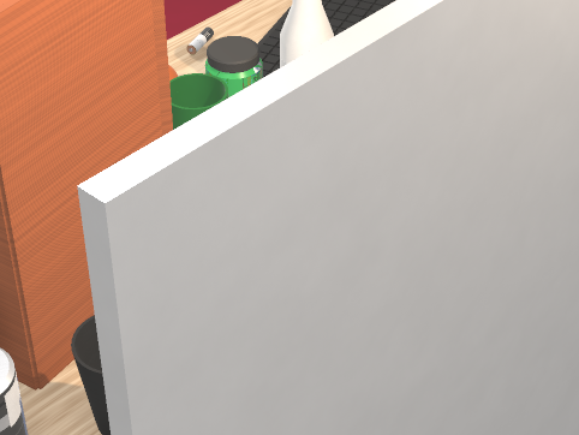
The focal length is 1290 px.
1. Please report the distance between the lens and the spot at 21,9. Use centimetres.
99.9
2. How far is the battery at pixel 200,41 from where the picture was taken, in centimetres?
167.0
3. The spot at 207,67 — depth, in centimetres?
149.3
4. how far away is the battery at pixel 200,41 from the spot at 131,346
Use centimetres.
104.6
